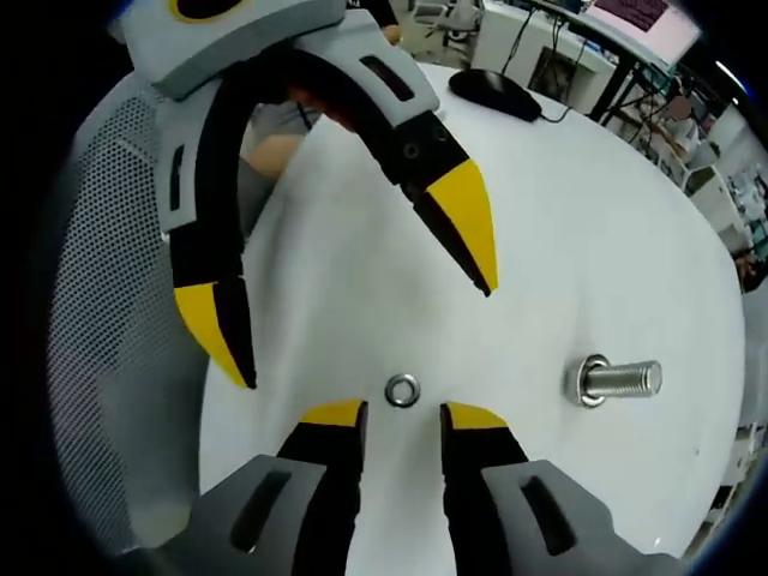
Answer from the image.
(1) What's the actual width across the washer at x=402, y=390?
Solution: 20 mm.
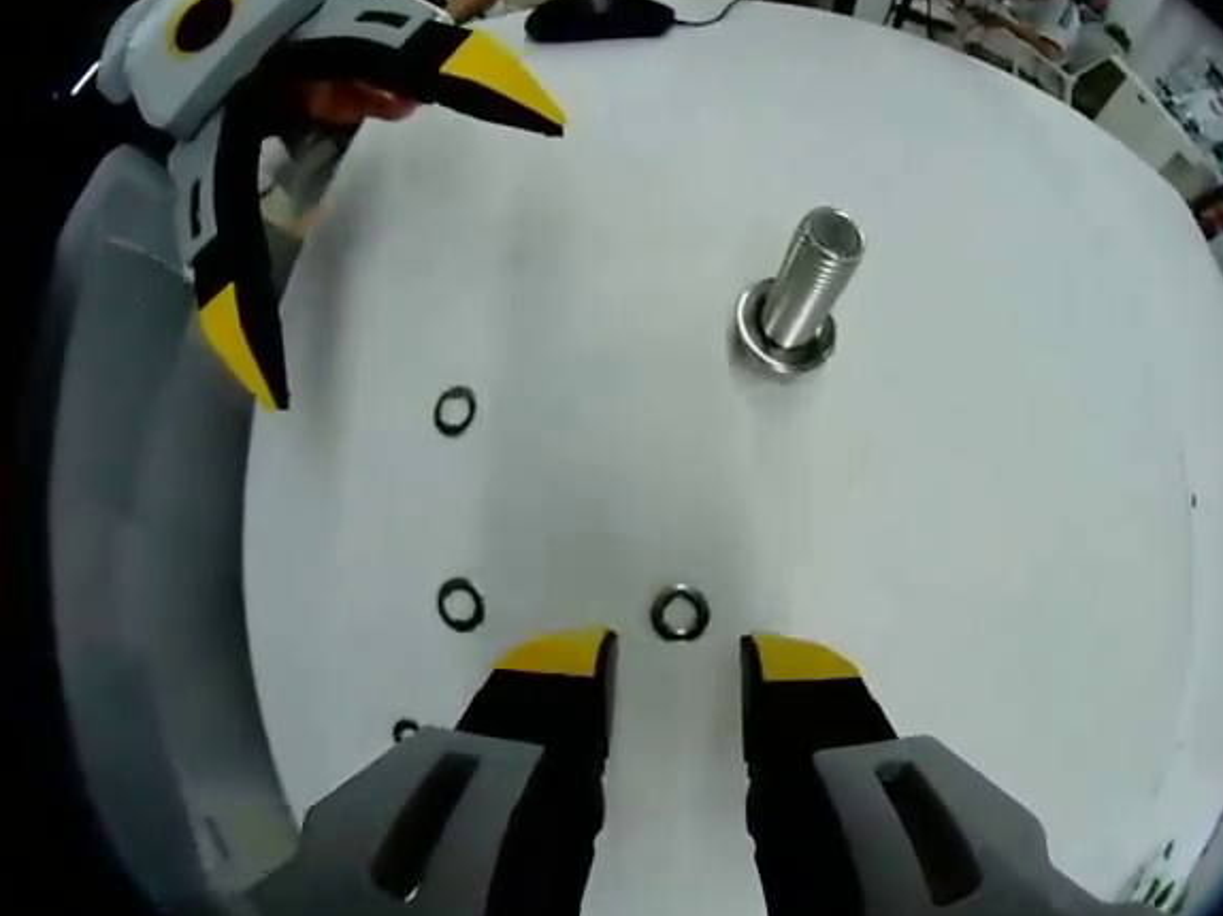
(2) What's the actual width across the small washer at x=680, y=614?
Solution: 19 mm.
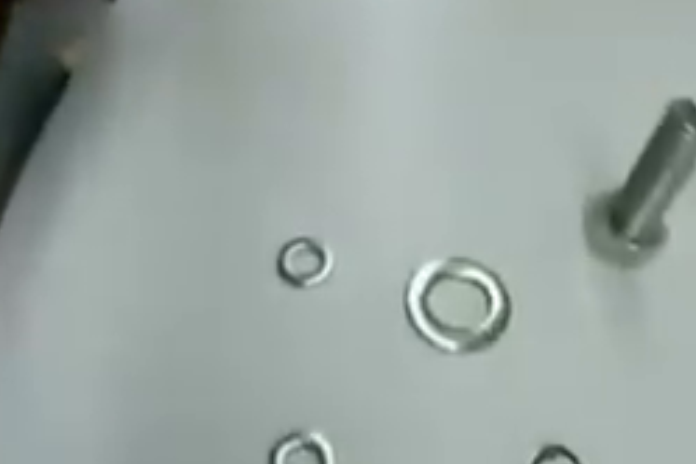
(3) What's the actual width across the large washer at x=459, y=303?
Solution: 36 mm.
